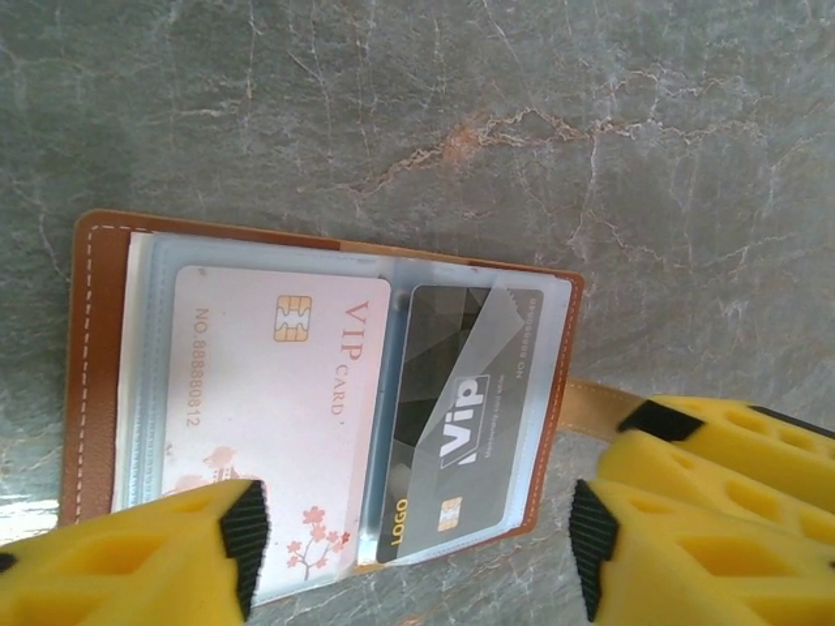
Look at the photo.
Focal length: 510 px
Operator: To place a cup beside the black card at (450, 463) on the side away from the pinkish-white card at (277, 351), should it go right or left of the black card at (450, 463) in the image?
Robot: right
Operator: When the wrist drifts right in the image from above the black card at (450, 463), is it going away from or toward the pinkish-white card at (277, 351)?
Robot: away from
